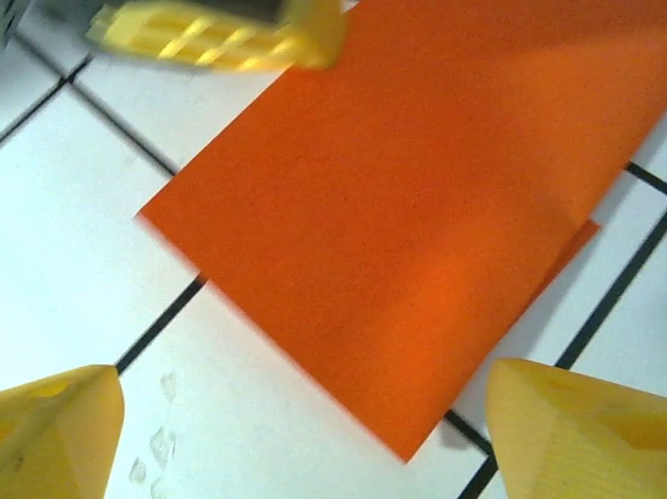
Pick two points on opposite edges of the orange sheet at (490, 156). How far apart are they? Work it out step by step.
Physical size ≈ 10.0 cm
Opposite edges: (350, 24), (573, 235)
Apparent size = √((573 - 350)² + (235 - 24)²) = 307 px
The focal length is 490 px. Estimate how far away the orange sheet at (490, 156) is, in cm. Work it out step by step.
Depth = focal length · physical size / apparent size = 490 · 10.0 / 307 = 16.0 cm
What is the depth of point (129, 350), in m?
0.155
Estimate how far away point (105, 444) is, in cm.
8.8
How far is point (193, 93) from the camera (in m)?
0.184
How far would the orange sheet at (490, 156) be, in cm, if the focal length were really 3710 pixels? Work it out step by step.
Depth = focal length · physical size / apparent size = 3710 · 10.0 / 307 = 120.8 cm
